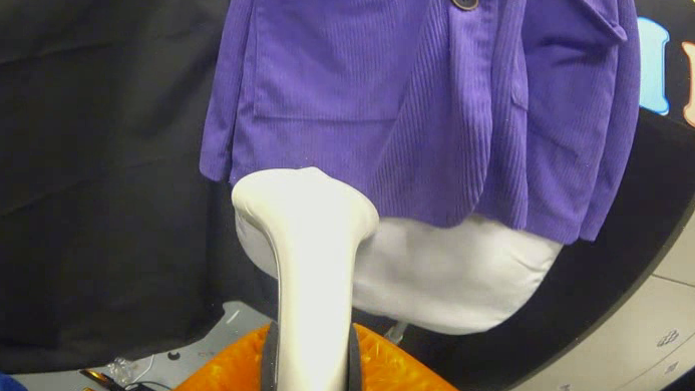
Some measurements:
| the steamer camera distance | 12.5 cm |
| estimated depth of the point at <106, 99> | 52.3 cm |
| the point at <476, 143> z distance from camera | 17.7 cm |
